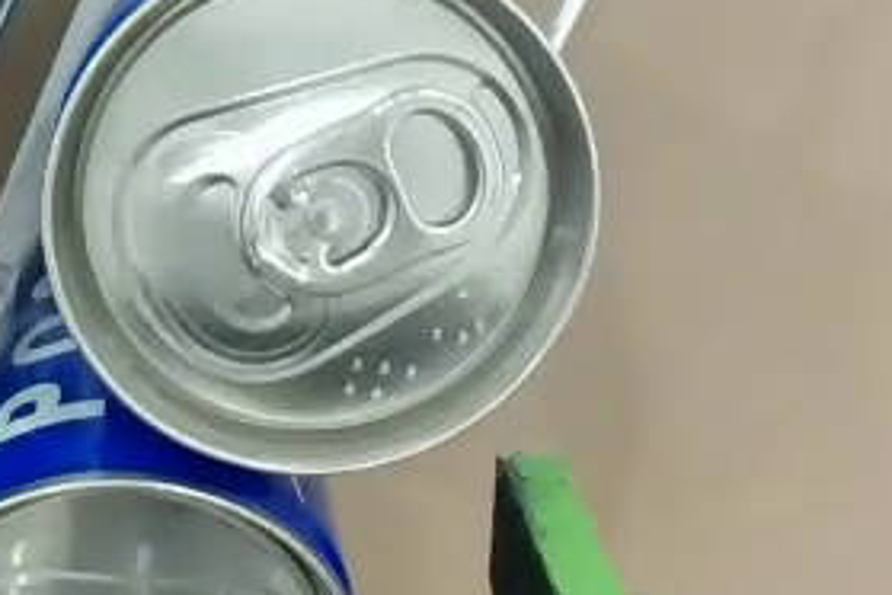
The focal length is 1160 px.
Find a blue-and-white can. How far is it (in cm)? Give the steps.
Pixel: (324, 183)
Edge pixels: (61, 113), (578, 291)
Size in pixels = √((578 − 61)² + (291 − 113)²) = 547 px
Physical size ≈ 5.1 cm
Depth = focal length × physical size / size in pixels = 1160 × 5.1 / 547 = 10.8 cm
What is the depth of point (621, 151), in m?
0.256
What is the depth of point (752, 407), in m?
0.279
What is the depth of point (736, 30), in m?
0.252
